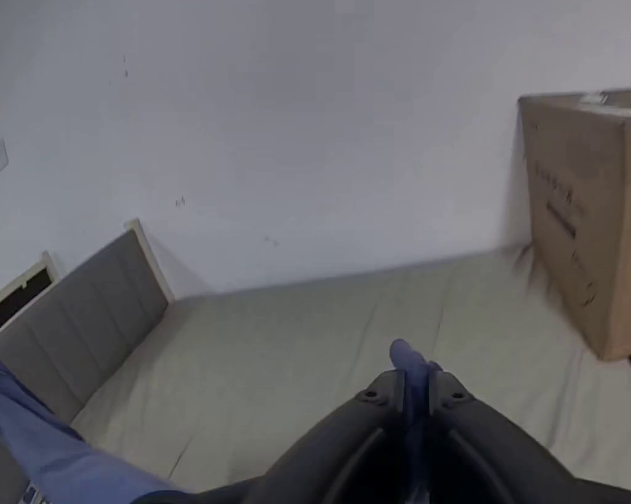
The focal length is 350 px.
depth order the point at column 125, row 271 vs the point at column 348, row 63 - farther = The point at column 125, row 271.
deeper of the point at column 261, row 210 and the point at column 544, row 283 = The point at column 261, row 210.
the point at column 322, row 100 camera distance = 1.023 m.
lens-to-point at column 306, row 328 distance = 1.029 m.
